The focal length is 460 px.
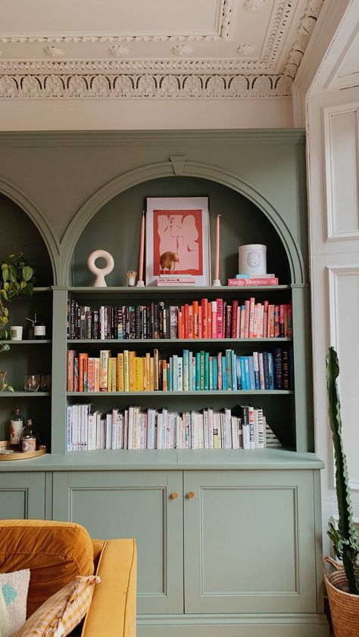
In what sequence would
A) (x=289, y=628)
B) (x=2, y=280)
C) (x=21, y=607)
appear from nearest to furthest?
1. (x=21, y=607)
2. (x=289, y=628)
3. (x=2, y=280)

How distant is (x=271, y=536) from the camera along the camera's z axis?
7.77 ft

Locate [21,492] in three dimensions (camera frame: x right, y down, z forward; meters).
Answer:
(-0.82, 0.90, 2.40)

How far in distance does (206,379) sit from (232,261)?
0.77m

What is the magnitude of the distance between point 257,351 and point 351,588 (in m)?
1.34

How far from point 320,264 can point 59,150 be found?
5.34 feet

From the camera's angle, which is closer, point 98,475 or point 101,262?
point 98,475

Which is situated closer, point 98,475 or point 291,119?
point 98,475

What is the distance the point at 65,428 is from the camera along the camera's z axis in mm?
2586

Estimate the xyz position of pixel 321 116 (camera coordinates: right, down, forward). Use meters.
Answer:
(0.81, -1.16, 2.65)

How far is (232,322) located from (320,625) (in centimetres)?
161

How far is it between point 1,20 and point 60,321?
63.5 inches

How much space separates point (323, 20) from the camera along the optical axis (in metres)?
2.30

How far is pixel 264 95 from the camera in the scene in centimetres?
297

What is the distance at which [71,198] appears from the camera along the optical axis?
8.71 feet

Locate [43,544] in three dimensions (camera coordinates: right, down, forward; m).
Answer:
(-0.45, 0.75, 1.53)

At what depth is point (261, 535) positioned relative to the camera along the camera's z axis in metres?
2.37

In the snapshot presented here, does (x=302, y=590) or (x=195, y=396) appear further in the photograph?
(x=195, y=396)

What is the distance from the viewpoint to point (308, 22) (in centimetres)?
243

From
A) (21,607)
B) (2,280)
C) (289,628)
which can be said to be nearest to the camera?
(21,607)

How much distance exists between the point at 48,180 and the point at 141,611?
7.71 feet

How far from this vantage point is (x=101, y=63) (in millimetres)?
2820

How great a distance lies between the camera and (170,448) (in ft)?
8.84
